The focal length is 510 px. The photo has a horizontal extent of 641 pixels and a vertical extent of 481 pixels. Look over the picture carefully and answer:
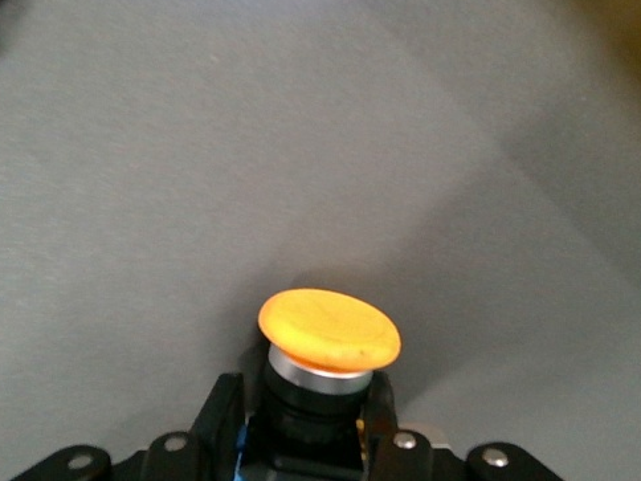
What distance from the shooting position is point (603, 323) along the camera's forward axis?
0.170 meters

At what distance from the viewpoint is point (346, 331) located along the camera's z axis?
0.138 meters

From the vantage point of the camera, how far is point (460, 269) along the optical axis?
6.34 inches

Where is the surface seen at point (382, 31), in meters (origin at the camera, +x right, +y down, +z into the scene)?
(0.017, -0.059, 0.143)

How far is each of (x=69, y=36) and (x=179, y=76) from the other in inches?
1.18

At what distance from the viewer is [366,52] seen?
0.473 feet

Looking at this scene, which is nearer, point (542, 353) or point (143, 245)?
point (143, 245)

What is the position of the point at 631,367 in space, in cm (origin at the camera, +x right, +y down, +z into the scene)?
(10.7, 4.4, 17.5)

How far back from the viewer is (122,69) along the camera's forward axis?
0.139 metres

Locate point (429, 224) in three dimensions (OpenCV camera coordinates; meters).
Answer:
(0.033, -0.005, 0.157)

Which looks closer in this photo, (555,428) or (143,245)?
(143,245)

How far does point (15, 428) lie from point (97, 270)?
0.186ft

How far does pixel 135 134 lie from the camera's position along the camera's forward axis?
0.468 ft

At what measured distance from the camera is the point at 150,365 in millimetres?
157

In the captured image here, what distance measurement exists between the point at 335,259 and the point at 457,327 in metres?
0.046

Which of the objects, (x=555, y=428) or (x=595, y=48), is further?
(x=555, y=428)

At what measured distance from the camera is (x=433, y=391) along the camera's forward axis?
16.9cm

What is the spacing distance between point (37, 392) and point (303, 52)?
12.8 centimetres

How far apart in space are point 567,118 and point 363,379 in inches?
3.89

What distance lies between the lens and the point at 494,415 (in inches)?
6.82

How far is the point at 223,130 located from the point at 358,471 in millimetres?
99
